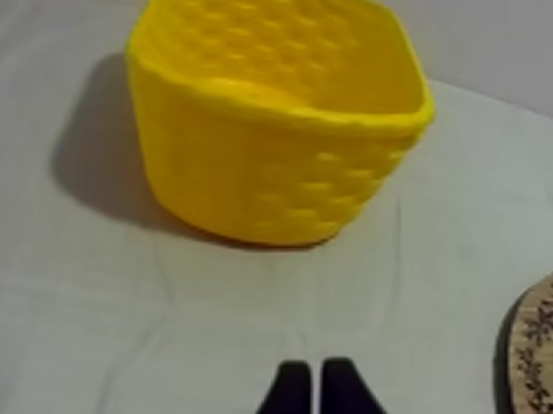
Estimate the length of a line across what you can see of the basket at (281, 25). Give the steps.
Real span: about 17.2 cm
Edge pixels: (129, 56), (401, 156)
Span in the image = sqrt((401 - 129)^2 + (156 - 56)^2) = 290 px
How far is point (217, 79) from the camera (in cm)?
53.0
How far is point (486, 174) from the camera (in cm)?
59.4
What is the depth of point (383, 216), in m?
0.495
